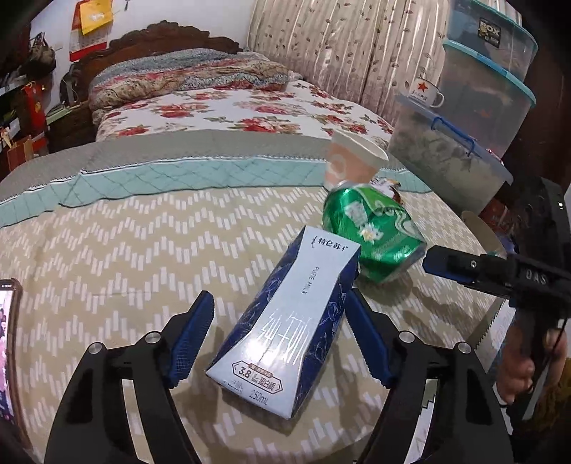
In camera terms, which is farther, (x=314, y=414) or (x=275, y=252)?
(x=275, y=252)

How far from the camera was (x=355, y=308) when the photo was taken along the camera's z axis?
0.323 ft

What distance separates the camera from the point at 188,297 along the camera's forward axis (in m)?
0.150

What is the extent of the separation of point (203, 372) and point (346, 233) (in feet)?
0.515

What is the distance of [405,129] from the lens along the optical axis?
1.877ft

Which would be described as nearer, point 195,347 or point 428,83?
point 195,347

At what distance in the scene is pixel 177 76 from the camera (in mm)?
959

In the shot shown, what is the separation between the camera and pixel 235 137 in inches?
15.19

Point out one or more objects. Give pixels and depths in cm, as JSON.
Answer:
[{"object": "beige zigzag-pattern bedspread", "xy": [125, 257], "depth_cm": 15.6}, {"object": "orange-and-white paper cup", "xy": [352, 161], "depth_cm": 25.4}]

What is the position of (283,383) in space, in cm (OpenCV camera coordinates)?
(0.2, 6.5, 8.4)

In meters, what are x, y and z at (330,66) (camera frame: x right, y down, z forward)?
(0.379, -1.294, 1.228)

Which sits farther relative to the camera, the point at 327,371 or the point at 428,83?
the point at 428,83

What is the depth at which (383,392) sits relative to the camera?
4.91 inches

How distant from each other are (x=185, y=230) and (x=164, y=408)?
0.173 m

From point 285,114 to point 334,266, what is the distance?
89.7cm

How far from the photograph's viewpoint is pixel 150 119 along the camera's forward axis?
0.617 meters

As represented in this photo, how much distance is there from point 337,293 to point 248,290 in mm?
74

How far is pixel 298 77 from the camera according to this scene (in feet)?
4.417
